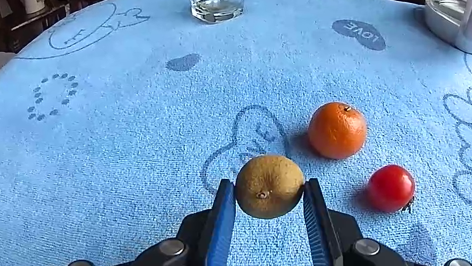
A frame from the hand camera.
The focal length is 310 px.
comparing the brownish-yellow round fruit at column 269, row 185 and the orange at column 337, row 129, the one that's actually smaller is the brownish-yellow round fruit.
In order to be centred horizontally, the small red tomato-like fruit at column 391, row 187 would have to be shifted to the left.
If the small red tomato-like fruit at column 391, row 187 were picked up and set down at the brownish-yellow round fruit at column 269, row 185, it would have traveled across the image to the left.
